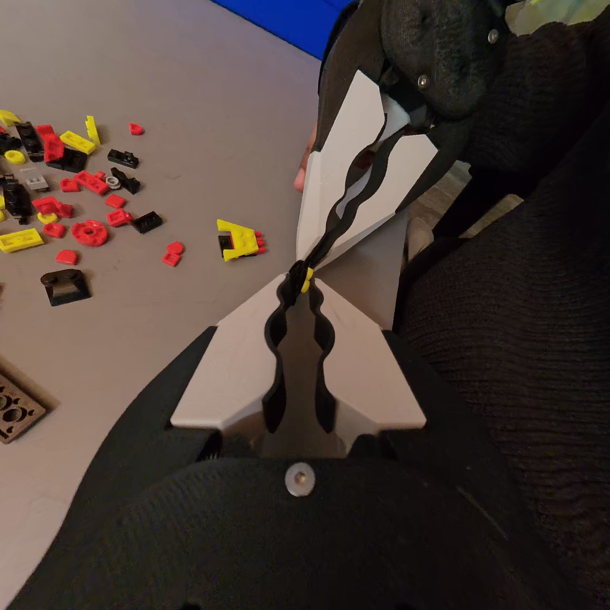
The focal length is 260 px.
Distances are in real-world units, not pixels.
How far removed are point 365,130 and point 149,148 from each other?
157 millimetres

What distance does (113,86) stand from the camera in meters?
0.196

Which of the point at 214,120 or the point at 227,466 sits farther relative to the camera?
the point at 214,120

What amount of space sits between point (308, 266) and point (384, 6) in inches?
4.90

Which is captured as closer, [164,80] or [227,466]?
[227,466]

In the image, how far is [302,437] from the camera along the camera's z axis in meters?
0.154

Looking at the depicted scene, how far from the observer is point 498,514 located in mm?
49

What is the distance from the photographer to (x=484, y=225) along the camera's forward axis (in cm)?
38.9

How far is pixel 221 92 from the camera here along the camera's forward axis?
0.239 meters

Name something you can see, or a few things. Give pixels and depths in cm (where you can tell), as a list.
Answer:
- yellow wedge plate [239,244]: 17.4 cm
- grey table [185,115]: 21.1 cm
- small lego assembly [306,280]
- brown perforated plate [13,416]: 11.1 cm
- dark knit sleeve [511,313]: 16.3 cm

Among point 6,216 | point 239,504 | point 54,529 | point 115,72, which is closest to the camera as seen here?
point 239,504

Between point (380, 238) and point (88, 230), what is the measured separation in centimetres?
22.3

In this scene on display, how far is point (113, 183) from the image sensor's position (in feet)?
0.542

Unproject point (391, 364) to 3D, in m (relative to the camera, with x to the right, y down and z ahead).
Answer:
(0.027, 0.019, 0.081)

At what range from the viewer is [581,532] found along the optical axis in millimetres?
118

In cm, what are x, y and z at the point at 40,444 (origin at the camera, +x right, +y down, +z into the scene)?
(-11.5, 6.1, 11.2)

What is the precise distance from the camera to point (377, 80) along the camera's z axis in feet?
0.423

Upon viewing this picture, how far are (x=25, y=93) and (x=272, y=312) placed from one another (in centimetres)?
23.0
